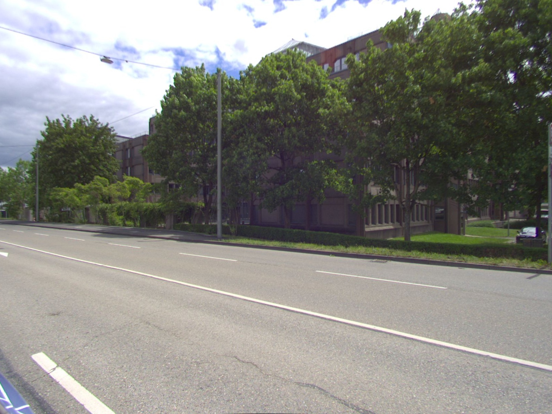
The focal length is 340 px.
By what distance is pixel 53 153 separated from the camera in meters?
43.9

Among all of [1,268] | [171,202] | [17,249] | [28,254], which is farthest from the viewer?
[171,202]

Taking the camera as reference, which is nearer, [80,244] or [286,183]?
[80,244]

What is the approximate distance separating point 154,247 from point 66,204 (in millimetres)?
30864

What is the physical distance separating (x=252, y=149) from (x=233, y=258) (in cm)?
947

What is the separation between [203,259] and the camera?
10908 mm

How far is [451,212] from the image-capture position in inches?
1517

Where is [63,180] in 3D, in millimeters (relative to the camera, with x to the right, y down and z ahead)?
(-31155, -3761, 49597)

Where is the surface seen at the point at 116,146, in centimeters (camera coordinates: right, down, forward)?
(-2838, -1045, 6058)

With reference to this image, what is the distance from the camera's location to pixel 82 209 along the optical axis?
39.5 m

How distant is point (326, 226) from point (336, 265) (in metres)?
20.0

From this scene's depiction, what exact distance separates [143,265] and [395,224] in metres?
27.0

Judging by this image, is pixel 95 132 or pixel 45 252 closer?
pixel 45 252

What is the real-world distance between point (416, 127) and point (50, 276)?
14.1 meters

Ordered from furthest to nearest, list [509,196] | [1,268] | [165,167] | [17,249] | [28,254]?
1. [165,167]
2. [509,196]
3. [17,249]
4. [28,254]
5. [1,268]

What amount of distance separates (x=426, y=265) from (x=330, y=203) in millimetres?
19919

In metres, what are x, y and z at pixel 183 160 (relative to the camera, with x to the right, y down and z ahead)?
(-6.59, -3.17, 24.25)

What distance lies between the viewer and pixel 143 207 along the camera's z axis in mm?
32102

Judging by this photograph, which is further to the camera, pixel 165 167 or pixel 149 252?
pixel 165 167

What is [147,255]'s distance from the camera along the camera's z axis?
1197cm

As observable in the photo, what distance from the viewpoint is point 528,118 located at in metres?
14.9

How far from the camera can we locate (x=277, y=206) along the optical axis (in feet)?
67.5

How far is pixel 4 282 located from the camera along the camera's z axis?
282 inches
